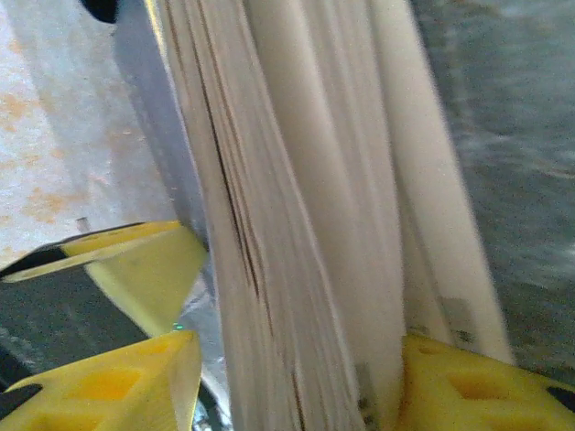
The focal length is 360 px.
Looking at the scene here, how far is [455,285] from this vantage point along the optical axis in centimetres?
7.3

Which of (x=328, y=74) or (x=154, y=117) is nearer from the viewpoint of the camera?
(x=328, y=74)

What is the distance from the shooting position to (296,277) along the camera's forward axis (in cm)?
7.8

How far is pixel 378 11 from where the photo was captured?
0.062 m

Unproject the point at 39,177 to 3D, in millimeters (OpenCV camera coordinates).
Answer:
(-358, -56, 515)

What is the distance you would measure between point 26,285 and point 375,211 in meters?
0.102

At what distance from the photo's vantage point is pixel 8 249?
0.519m

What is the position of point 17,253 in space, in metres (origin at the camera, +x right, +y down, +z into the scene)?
(-0.399, 0.057, 0.529)

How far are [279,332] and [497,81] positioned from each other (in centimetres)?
6.3

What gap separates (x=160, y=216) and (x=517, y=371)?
0.191 meters

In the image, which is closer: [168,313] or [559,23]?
[559,23]

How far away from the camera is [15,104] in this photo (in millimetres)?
471

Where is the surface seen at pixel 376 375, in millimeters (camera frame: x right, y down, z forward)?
(20, 35, 78)

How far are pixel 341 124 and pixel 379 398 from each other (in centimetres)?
6.0

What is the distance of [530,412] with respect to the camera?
0.189ft

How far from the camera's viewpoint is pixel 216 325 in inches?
8.25

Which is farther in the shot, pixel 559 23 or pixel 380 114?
pixel 380 114

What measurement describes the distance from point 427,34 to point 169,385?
8.1cm

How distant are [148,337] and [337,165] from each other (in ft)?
0.284

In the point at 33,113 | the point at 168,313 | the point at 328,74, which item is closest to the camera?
the point at 328,74

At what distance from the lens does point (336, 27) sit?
6.5 cm

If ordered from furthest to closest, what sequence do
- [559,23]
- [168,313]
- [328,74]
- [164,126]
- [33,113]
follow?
1. [33,113]
2. [164,126]
3. [168,313]
4. [328,74]
5. [559,23]

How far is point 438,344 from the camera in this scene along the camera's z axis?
0.081 meters
